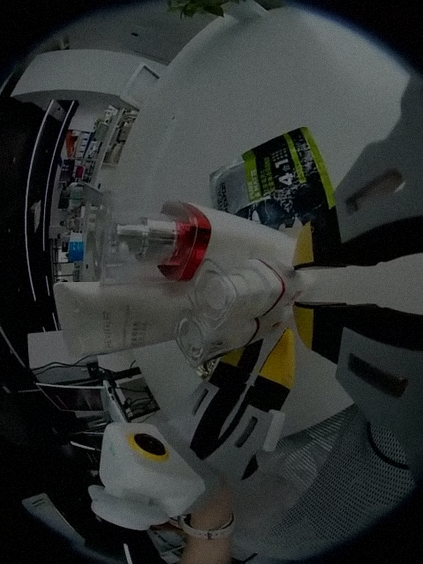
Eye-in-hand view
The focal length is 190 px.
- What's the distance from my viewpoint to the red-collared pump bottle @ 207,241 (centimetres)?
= 8.4
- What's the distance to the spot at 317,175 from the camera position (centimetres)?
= 13.5
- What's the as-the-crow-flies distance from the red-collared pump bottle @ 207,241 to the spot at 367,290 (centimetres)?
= 14.0
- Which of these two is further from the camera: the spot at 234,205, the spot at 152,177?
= spot at 152,177
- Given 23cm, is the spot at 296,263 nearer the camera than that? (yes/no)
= Yes.
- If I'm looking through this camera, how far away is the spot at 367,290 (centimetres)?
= 11.6
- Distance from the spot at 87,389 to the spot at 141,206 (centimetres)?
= 57.5
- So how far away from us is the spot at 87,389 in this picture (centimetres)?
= 41.5
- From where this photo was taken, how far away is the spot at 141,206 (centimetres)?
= 44.6
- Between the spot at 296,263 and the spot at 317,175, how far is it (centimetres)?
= 10.9
